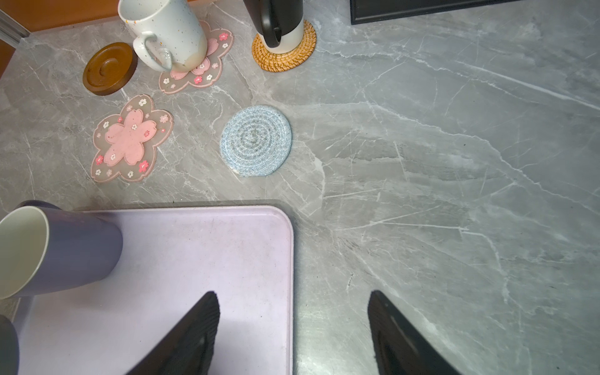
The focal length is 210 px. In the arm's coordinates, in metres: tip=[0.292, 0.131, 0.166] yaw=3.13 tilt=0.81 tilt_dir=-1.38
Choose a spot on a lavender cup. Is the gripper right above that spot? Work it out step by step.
Lavender cup: pixel (65, 247)
Going straight down, the gripper lands at: (319, 274)
Gap right in the picture: about -0.262 m
Gap up in the picture: about 0.027 m
Picture right, in the arm's axes = (cos(yaw), sin(yaw)) = (cos(3.13), sin(3.13)) = (-1.000, 0.012)
Picture up, in the arm's axes = (-sin(yaw), cos(yaw)) = (-0.012, -1.000)
Move = gap right * picture right + gap up * picture up = -0.262 * (-1.000, 0.012) + 0.027 * (-0.012, -1.000) = (0.262, -0.030) m
New position = tip + move = (0.292, 0.131) + (0.262, -0.030) = (0.554, 0.101) m
Length of the move = sqrt(0.262^2 + (-0.030)^2) = 0.264 m
Lined up (within 0.02 m)? 0.264 >= 0.02, so no
